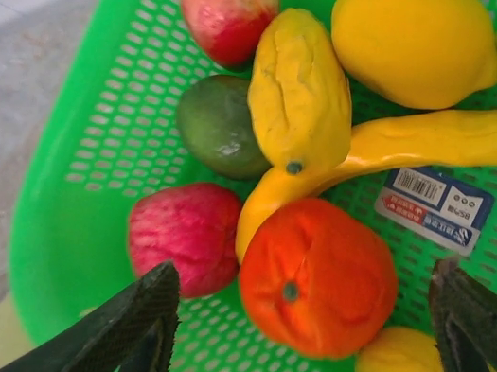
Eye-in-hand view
<question>Which of the yellow mango-shaped fruit at pixel (413,36) or the yellow banana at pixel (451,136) leaves more empty space between itself and the bottom of the image?</question>
<answer>the yellow mango-shaped fruit</answer>
<question>Which border of the image, left or right, is nearer to the yellow mango-shaped fruit at pixel (413,36)?</question>
<answer>right</answer>
<question>Which side edge, left or right, would the yellow banana leave the frame through if it took the longest horizontal path out?</question>
<answer>left</answer>
<question>Suppose two copies of the yellow banana slid sideways at the same speed in opposite directions. Which way, right or left, is the one that exits the photo first going?</question>
<answer>right</answer>
<question>After a vertical cut through the gripper's center, which piece, right or left, should I keep to get rid of the yellow mango-shaped fruit at pixel (413,36)?</question>
<answer>left</answer>
